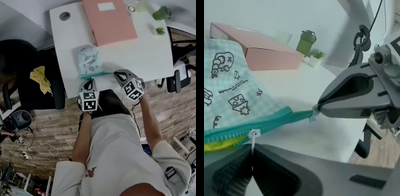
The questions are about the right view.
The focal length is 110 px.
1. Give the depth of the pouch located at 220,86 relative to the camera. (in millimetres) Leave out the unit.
124
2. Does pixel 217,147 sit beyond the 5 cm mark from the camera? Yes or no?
yes
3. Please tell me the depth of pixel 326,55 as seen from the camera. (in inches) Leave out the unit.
56.5
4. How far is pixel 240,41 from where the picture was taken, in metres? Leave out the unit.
0.210
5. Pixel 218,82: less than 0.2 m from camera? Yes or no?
yes
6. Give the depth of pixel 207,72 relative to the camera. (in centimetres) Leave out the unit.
10.1
